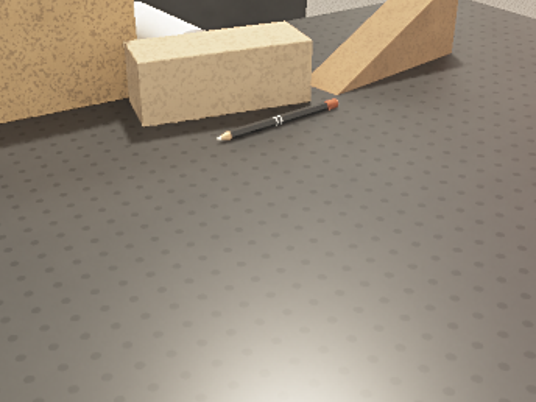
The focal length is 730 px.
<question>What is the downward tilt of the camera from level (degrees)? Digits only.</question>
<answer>30</answer>
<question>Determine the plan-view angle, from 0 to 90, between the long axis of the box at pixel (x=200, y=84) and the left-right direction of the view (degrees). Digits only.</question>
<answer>20</answer>
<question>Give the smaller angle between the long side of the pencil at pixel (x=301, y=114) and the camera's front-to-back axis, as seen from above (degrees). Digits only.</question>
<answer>54</answer>
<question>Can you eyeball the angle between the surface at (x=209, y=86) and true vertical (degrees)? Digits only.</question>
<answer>0</answer>
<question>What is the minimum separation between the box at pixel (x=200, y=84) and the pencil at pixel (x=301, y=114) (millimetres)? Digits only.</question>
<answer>18</answer>
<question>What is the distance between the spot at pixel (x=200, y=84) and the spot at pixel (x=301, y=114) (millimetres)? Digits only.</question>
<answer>87</answer>
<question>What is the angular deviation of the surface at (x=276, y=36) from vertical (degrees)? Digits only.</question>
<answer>89</answer>
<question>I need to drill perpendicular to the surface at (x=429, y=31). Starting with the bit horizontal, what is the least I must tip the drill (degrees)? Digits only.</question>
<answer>0</answer>
